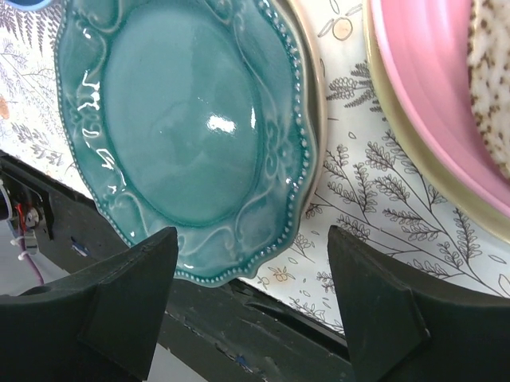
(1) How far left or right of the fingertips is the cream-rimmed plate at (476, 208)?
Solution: 8.6 centimeters right
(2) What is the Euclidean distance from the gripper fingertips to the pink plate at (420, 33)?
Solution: approx. 10.4 centimeters
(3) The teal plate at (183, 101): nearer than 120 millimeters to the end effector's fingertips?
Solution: yes
